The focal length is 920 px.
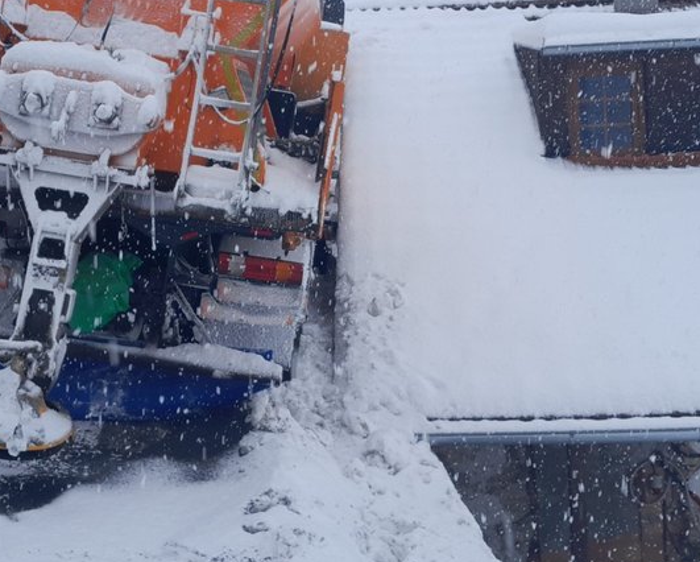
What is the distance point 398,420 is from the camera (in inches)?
251

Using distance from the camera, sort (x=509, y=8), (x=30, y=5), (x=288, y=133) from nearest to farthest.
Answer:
(x=30, y=5) < (x=288, y=133) < (x=509, y=8)

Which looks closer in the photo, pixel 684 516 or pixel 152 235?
pixel 152 235

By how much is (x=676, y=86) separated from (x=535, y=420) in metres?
4.53

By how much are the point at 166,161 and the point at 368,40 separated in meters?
7.63

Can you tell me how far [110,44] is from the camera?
4903 millimetres

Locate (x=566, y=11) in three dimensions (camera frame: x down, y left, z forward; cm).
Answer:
(-309, -248, 1038)

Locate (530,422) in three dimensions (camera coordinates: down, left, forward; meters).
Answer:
(0.98, -1.26, 6.62)

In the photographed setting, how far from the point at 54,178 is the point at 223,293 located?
1.18 m

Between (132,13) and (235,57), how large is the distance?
63 cm

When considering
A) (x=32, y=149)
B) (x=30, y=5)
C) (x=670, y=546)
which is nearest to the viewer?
(x=32, y=149)

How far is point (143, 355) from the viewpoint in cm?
516

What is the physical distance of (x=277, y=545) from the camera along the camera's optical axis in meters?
3.84

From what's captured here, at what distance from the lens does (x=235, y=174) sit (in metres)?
4.68

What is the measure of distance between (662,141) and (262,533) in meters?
7.09

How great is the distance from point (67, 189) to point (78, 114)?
13.6 inches

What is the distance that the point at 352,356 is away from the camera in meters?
6.88

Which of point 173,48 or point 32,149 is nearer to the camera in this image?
point 32,149

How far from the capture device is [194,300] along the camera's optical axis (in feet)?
17.7

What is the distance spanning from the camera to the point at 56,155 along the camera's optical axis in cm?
416

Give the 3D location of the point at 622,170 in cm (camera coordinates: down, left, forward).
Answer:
(-111, -274, 927)

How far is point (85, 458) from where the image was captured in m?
4.95

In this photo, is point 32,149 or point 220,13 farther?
point 220,13
